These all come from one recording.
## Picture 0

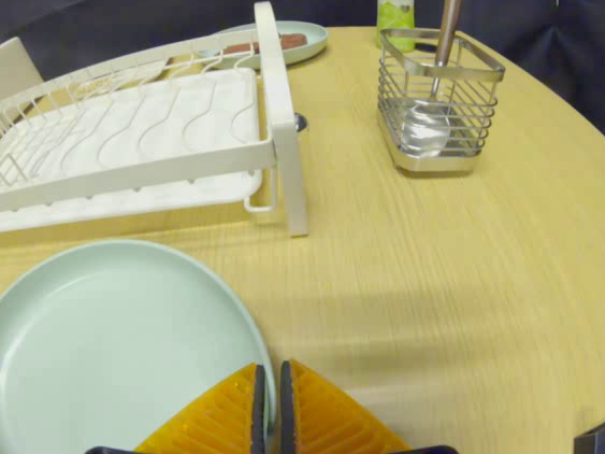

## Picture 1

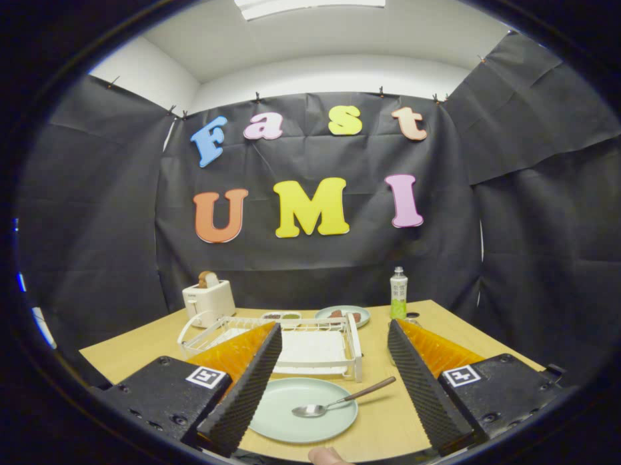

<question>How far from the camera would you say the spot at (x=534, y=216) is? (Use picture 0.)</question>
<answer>0.22 m</answer>
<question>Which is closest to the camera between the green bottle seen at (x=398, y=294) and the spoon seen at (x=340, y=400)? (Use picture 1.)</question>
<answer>the spoon</answer>
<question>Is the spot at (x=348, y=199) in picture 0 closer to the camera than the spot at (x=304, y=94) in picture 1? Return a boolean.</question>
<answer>true</answer>
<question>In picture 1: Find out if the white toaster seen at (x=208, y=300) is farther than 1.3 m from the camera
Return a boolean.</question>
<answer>false</answer>
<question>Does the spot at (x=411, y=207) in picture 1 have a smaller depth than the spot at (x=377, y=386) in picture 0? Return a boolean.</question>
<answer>false</answer>
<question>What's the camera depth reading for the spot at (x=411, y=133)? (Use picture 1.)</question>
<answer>0.98 m</answer>
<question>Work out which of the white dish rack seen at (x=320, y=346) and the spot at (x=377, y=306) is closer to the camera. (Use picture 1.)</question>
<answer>the white dish rack seen at (x=320, y=346)</answer>
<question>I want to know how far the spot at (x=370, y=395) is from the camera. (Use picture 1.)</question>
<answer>0.25 m</answer>
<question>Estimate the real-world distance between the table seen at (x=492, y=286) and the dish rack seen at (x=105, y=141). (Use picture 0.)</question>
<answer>0.37 m</answer>
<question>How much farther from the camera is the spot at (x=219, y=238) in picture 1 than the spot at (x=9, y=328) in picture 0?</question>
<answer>0.83 m</answer>
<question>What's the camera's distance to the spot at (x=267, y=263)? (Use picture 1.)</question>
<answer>0.97 m</answer>
